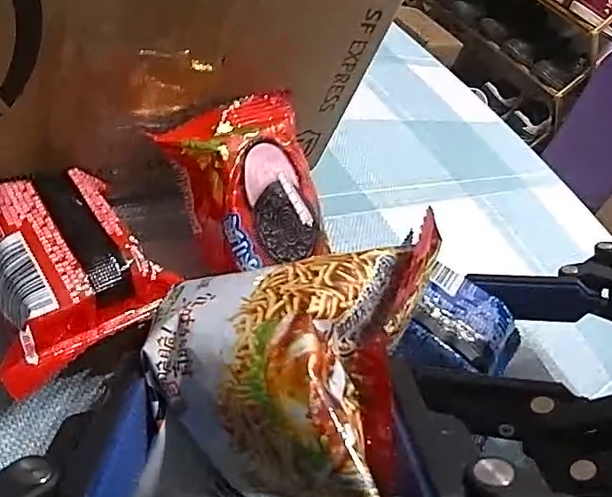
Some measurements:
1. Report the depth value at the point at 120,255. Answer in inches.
Depth: 6.5 in.
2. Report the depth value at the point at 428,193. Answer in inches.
Depth: 12.9 in.
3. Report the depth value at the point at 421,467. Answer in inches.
Depth: 3.3 in.
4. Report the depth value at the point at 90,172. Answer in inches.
Depth: 7.9 in.
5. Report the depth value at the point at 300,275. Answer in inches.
Depth: 5.1 in.
